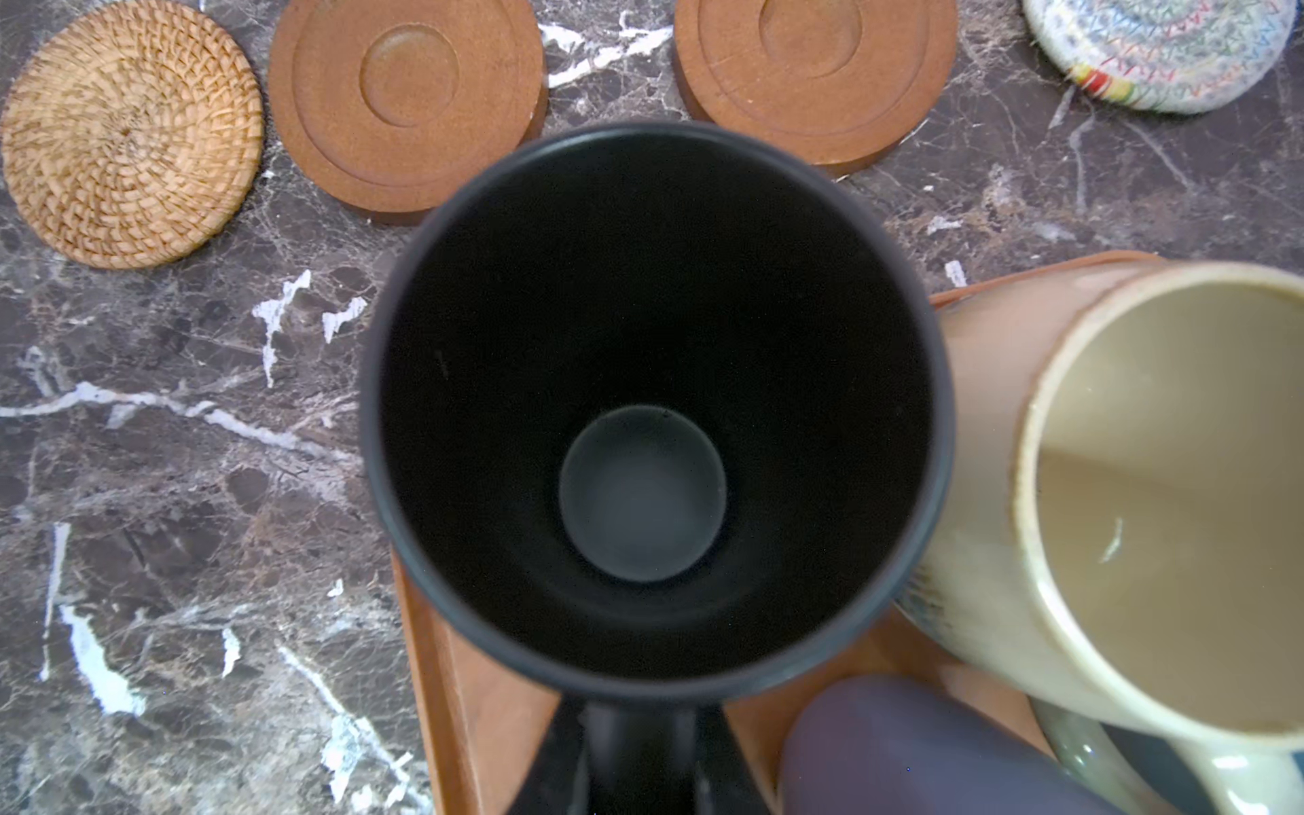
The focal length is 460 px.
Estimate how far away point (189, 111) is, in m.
0.18
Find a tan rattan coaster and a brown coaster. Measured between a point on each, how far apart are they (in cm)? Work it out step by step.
Tan rattan coaster: pixel (133, 109), depth ~ 18.5 cm
Brown coaster: pixel (405, 86), depth ~ 18.2 cm
Offset in the image plane ~ 11.2 cm
Depth offset = 18.5 - 18.2 = 0.3 cm
Distance = sqrt(offset in the image plane**2 + depth offset**2) = sqrt(11.2**2 + 0.3**2) = 11.2 cm
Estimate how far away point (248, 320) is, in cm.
18.3
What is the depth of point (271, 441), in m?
0.18
